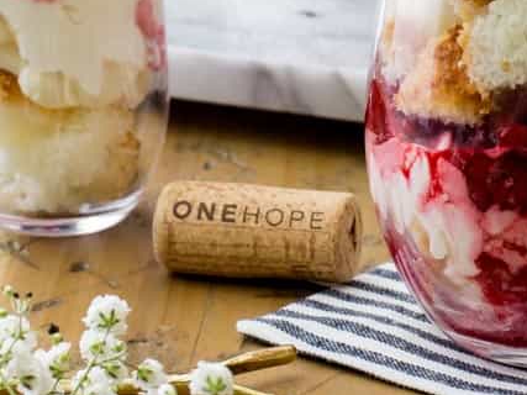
Let's figure out how wide the wine cork is.
2.0 centimeters.

How far does the wine cork extend at its longest?
4.6 centimeters.

